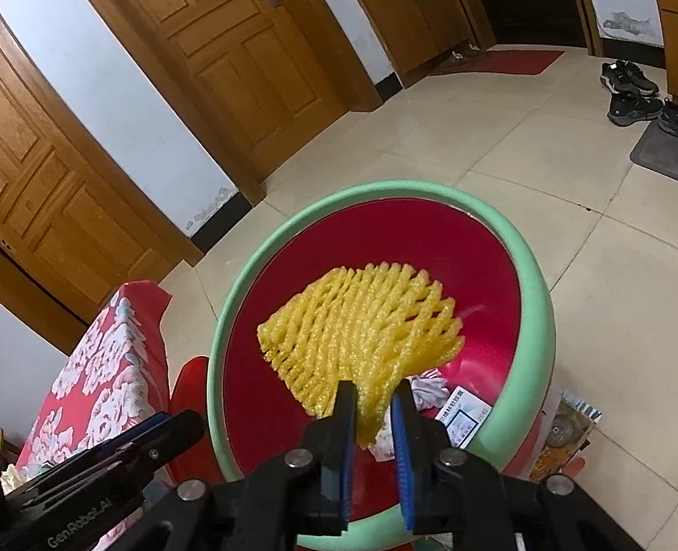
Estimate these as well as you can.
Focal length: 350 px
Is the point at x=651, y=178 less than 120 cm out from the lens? Yes
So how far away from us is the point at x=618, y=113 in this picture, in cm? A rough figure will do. 84
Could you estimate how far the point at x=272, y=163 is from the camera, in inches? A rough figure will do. 79
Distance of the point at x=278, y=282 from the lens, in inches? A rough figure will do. 12
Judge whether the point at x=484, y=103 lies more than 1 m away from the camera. Yes
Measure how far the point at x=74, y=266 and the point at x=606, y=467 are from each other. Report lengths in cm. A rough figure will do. 236
